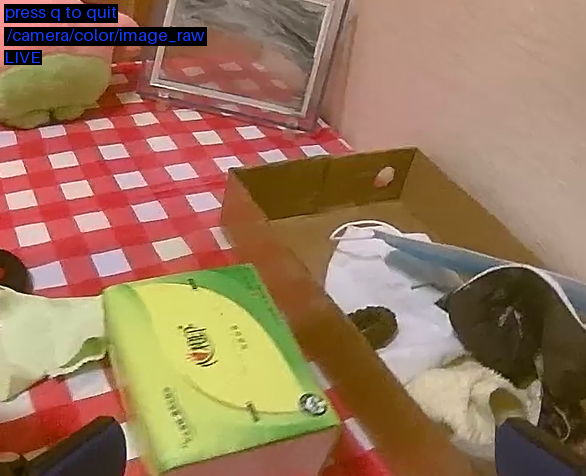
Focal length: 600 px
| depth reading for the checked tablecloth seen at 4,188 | 20.2 inches |
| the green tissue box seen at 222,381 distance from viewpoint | 11.6 inches |
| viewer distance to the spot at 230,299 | 13.6 inches |
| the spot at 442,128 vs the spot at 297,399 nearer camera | the spot at 297,399 |
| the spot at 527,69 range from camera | 19.0 inches |
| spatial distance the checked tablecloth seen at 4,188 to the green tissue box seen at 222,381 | 13.4 inches |
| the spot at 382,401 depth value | 14.2 inches |
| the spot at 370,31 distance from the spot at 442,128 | 6.2 inches |
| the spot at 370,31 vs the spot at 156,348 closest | the spot at 156,348 |
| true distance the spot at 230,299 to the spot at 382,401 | 4.5 inches |
